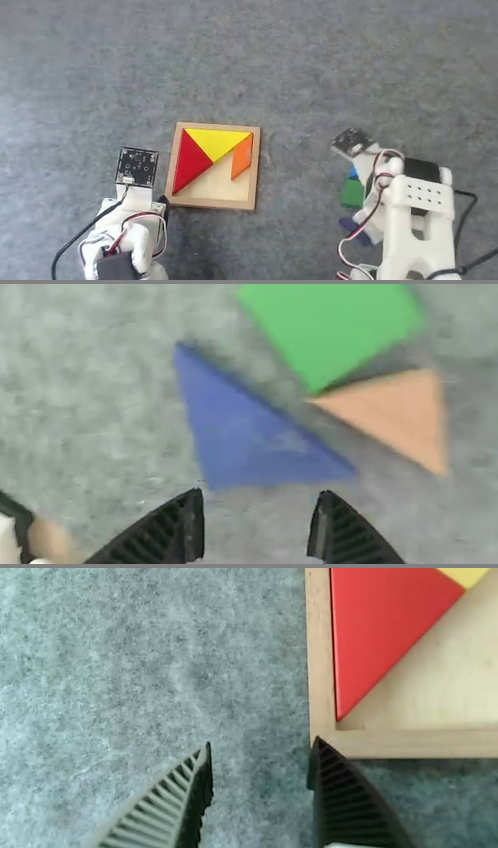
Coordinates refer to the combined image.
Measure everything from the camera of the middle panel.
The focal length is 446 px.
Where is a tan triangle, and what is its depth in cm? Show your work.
Position in the image: (395, 415)
Endpoints: (375, 439), (415, 369)
Apparent size = sqrt((415 - 375)^2 + (439 - 369)^2) = 81 px
True size: about 2.3 cm
Distance = focal length * true size / apparent size = 446 * 2.3 / 81 = 12.7 cm
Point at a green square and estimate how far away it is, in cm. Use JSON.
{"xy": [330, 295], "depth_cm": 11.8}
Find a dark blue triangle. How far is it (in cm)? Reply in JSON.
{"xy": [246, 435], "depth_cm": 14.2}
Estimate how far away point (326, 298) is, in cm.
11.8
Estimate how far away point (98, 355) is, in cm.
13.8
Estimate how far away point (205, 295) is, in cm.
12.7
